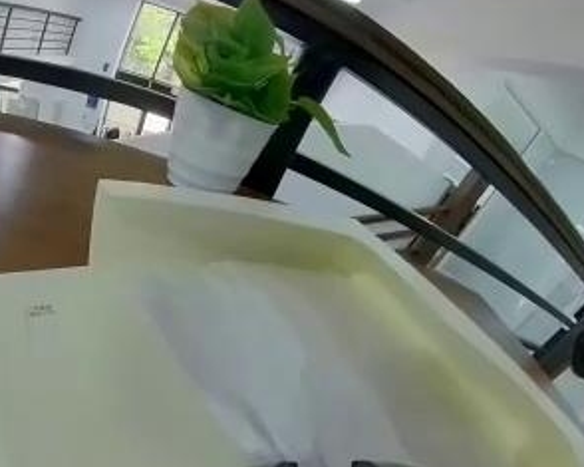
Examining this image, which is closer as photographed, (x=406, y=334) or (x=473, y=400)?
(x=473, y=400)

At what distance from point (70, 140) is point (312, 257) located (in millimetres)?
317

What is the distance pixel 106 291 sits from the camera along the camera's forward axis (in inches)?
6.10

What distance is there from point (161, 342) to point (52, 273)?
3.15 inches

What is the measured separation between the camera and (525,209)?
58.8 cm

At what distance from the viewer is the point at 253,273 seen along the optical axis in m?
0.202

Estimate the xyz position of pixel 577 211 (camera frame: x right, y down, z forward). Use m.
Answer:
(3.434, -0.514, 2.864)

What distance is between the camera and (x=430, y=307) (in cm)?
19.6

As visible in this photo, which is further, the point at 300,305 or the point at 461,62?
the point at 461,62

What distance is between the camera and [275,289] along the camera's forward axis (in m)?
0.193

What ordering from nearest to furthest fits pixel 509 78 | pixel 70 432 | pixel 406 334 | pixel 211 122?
1. pixel 70 432
2. pixel 406 334
3. pixel 211 122
4. pixel 509 78

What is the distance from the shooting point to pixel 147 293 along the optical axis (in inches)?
6.25

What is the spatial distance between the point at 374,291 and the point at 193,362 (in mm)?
149

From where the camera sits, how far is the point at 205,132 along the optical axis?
282mm

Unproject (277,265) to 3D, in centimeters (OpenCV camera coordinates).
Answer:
(-1.1, 2.3, 21.9)

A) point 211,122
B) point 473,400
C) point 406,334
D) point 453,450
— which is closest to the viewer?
point 453,450

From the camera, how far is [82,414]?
104 millimetres

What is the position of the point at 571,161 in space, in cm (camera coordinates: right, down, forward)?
(353.5, -119.6, 309.9)

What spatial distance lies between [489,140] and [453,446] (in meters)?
0.535

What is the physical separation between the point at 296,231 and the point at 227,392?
0.124m

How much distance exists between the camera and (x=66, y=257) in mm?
169

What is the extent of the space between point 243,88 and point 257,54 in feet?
0.126

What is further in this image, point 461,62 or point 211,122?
point 461,62
